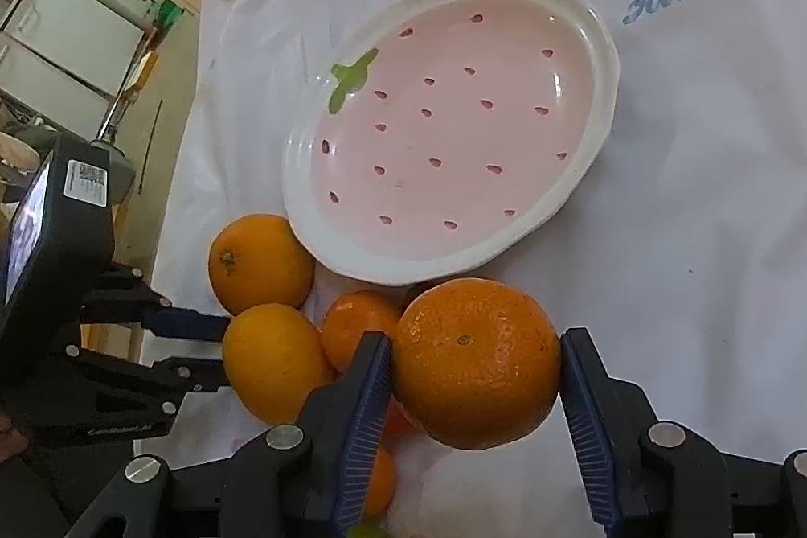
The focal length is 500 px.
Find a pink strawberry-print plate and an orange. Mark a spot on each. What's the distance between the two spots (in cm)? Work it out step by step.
Pink strawberry-print plate: pixel (461, 116), depth ≈ 27.7 cm
Orange: pixel (475, 348), depth ≈ 10.5 cm
Offset across the image ≈ 8.6 cm
Depth offset = 27.7 - 10.5 = 17.2 cm
Distance = sqrt(offset across the image^2 + depth offset^2) = sqrt(8.6^2 + 17.2^2) = 19.2 cm
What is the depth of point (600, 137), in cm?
20.5
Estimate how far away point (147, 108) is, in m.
1.771
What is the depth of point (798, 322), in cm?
15.0
